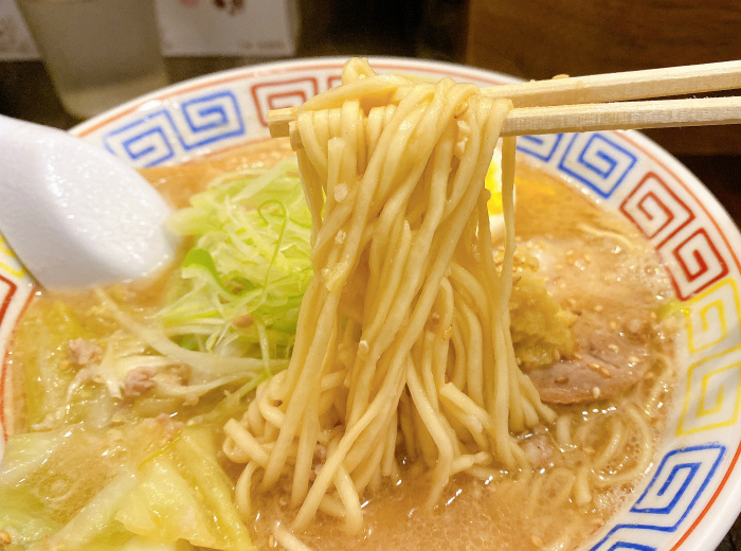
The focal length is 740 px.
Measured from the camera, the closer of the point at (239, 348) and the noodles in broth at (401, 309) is the noodles in broth at (401, 309).
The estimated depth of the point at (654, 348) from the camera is 243 millimetres.
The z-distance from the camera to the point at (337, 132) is 179 millimetres.
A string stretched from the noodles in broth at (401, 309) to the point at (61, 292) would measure 139 millimetres.
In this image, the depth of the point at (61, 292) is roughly 262 millimetres.
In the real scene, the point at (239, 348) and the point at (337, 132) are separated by 91 millimetres, point to point.
